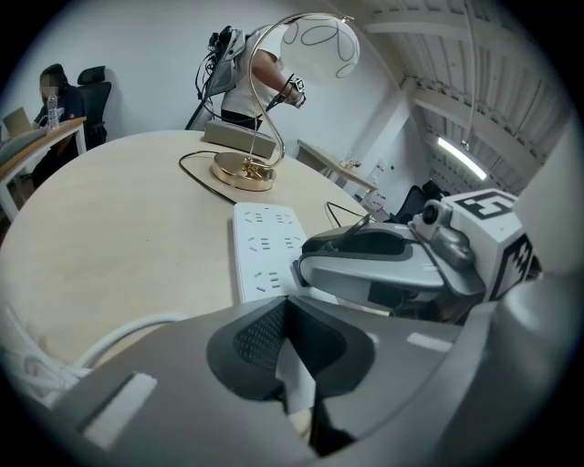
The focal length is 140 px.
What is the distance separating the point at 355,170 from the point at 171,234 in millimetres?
1875

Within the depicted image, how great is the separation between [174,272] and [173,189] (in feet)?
0.471

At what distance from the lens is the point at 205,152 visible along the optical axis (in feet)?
0.991

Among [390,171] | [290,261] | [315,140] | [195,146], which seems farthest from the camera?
[390,171]

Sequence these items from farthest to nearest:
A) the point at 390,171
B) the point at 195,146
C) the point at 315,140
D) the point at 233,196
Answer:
the point at 390,171, the point at 315,140, the point at 195,146, the point at 233,196

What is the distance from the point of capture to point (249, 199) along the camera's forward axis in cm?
24.2

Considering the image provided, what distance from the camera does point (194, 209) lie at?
17.1 centimetres

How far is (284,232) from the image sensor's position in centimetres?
17.4

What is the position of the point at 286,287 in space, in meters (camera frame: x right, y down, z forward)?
(-0.002, 0.054, 0.125)

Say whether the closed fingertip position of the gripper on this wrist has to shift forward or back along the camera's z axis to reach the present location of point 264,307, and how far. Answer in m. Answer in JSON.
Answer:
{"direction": "back", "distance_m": 0.023}

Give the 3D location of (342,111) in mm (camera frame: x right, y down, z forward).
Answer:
(738, -1642, 1479)

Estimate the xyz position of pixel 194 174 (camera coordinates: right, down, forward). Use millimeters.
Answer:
(-178, -106, 221)

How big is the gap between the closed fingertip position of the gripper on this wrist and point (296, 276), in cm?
2.7

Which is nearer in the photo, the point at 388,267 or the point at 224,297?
the point at 388,267

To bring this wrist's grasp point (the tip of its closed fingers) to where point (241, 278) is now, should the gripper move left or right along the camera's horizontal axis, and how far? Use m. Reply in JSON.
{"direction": "left", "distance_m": 0.050}

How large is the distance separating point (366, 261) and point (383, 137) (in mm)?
2758

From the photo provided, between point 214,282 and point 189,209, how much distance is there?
0.112m

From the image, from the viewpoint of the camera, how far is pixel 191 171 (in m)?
0.224

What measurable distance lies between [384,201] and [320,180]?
413.2 cm

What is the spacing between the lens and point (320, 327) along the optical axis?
0.066m

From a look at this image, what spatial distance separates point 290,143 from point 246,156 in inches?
64.08

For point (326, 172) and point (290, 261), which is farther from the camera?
point (326, 172)

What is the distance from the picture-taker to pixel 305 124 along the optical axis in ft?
4.895

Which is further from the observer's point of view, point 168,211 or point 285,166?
point 285,166

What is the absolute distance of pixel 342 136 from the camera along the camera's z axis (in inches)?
70.90

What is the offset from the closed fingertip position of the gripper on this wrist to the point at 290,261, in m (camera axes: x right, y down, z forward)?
(-0.006, -0.020, 0.036)

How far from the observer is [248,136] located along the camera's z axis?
385 mm
